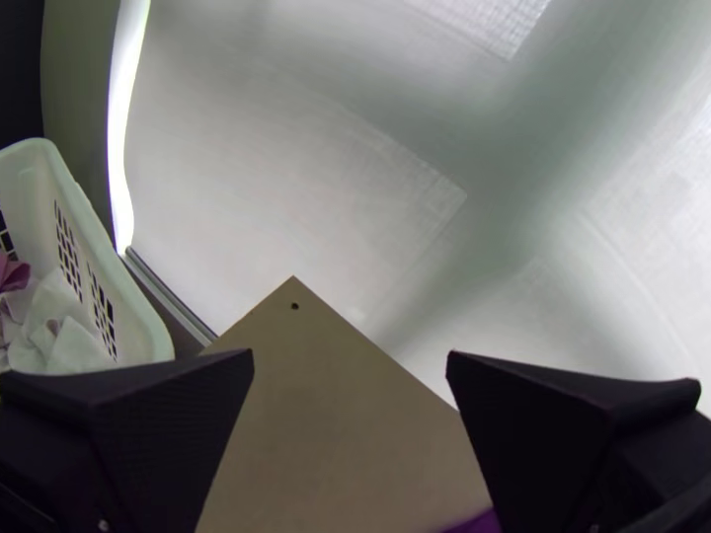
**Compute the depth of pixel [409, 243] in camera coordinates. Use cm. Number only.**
31

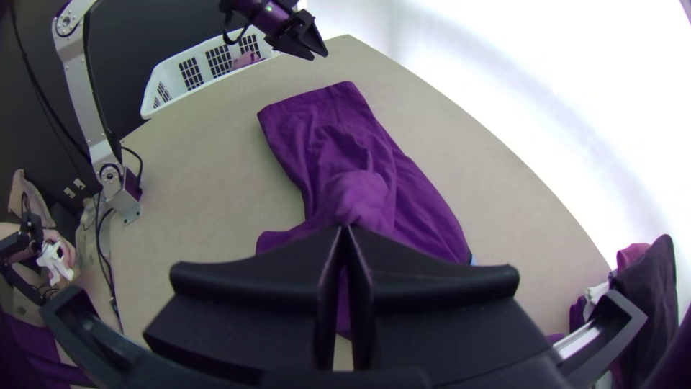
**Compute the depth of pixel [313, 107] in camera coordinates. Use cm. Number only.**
45

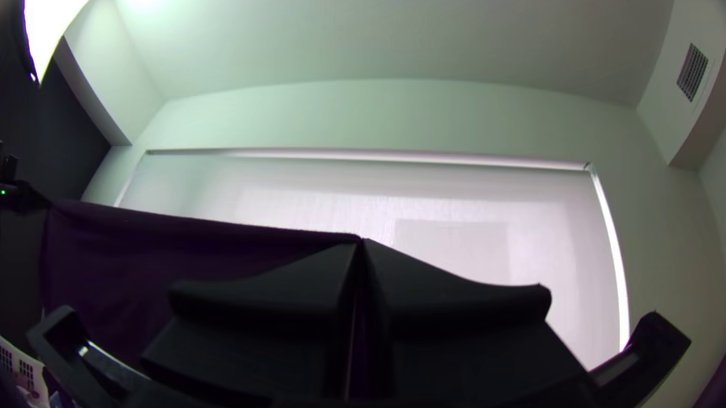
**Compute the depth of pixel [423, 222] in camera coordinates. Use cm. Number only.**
71

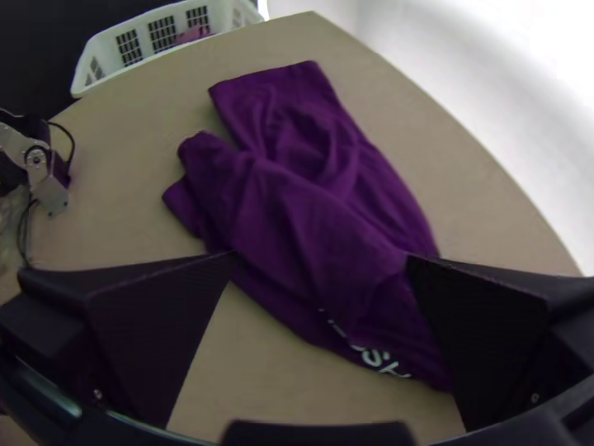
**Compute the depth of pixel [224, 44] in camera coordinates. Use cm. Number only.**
53

